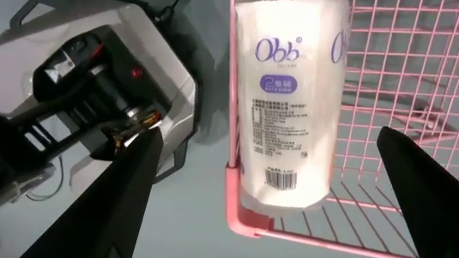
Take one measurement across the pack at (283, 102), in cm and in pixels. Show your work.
Physical span ≈ 7.2 cm
Edges: (238, 102), (340, 102)
Span in pixels = 340 − 238 = 102 px
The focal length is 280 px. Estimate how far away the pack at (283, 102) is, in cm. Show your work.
Depth = focal length × physical span / span in pixels = 280 × 7.2 / 102 = 19.8 cm
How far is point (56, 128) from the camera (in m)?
1.026
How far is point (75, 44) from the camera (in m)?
0.742
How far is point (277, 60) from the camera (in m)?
0.177
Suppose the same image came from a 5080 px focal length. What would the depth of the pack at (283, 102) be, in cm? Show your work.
Depth = focal length × physical span / span in pixels = 5080 × 7.2 / 102 = 358.6 cm
